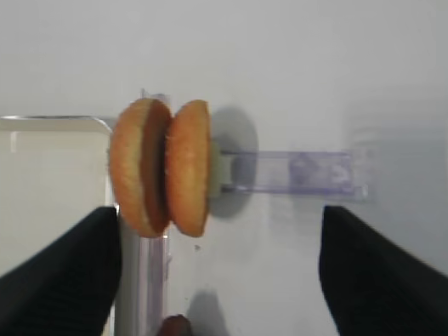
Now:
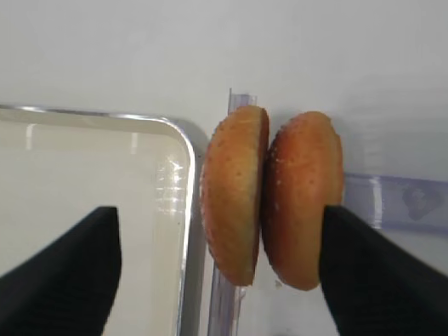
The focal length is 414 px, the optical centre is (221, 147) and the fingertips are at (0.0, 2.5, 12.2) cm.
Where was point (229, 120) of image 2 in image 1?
[127, 108]
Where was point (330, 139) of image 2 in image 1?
[201, 118]
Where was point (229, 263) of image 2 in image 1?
[130, 215]
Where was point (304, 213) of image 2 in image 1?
[182, 173]
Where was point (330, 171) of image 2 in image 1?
[199, 141]
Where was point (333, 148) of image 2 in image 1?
[203, 124]
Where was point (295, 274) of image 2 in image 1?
[183, 222]
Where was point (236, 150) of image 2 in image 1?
[127, 128]
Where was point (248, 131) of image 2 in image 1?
[137, 114]
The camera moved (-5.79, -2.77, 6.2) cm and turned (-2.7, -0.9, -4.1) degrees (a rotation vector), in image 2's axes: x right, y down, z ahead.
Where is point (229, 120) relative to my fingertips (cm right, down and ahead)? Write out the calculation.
In image 1: (127, 108)
Lens distortion: small
With the camera's turn undone = (127, 108) rotated by (2.7, 0.9, 4.1) degrees = (137, 82)
Disparity in x = 137 - 229 = -92 px
Pixels from centre = 137 - 221 = -84 px
Depth = (focal length * move right - pixels from centre * move ahead) / disparity = (414 * (-5.79) - (-84) * 6.2) / (-92) = (-2397.06 - (-520.8)) / (-92) = -1876.26 / (-92) = 20.4 cm
Right of the camera = (x - centre x) * depth / focal length = (229 - 221) * 20.4 / 414 = 0.4 cm
Down from the camera = (y - centre y) * depth / focal length = (120 - 147) * 20.4 / 414 = -1.3 cm
Offset = (right, down, depth) - fingertips = (0.4, -1.3, 20.4) - (0.0, 2.5, 12.2) = (0.4, -3.8, 8.2) cm
Between the fingers? no
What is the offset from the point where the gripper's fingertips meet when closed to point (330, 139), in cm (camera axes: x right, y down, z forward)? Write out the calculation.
In image 1: (201, 118)
Lens distortion: small
With the camera's turn undone = (201, 118) rotated by (2.7, 0.9, 4.1) degrees = (210, 97)
Disparity in x = 210 - 330 = -120 px
Pixels from centre = 210 - 221 = -11 px
Depth = (focal length * move right - pixels from centre * move ahead) / disparity = (414 * (-5.79) - (-11) * 6.2) / (-120) = (-2397.06 - (-68.2)) / (-120) = -2328.86 / (-120) = 19.4 cm
Right of the camera = (x - centre x) * depth / focal length = (330 - 221) * 19.4 / 414 = 5.1 cm
Down from the camera = (y - centre y) * depth / focal length = (139 - 147) * 19.4 / 414 = -0.4 cm
Offset = (right, down, depth) - fingertips = (5.1, -0.4, 19.4) - (0.0, 2.5, 12.2) = (5.1, -2.9, 7.2) cm
Between the fingers? no
